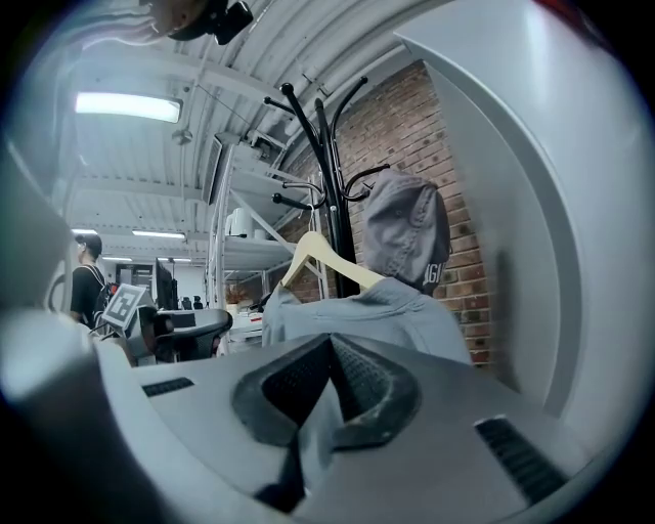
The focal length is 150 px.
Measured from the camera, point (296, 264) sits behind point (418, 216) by 6.4 in.
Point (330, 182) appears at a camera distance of 13.0 in.
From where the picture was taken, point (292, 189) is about 41.6 in away.
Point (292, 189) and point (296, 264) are 35.6 in apart.
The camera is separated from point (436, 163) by 22.4 in.
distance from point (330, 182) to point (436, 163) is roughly 24.8 in
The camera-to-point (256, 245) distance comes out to 31.6 in.
